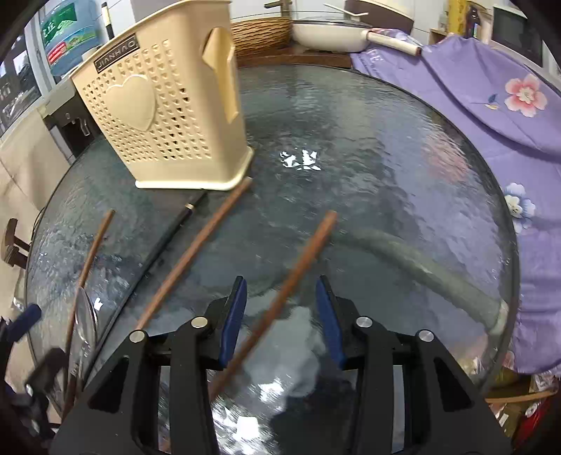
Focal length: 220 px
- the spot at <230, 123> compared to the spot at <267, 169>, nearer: the spot at <230, 123>
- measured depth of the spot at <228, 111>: 14.9 cm
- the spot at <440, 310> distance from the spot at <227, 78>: 23.0 cm
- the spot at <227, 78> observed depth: 13.3 cm
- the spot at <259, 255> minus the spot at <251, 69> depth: -30.4 cm
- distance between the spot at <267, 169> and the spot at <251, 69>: 44.0 cm
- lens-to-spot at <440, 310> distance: 11.1 cm
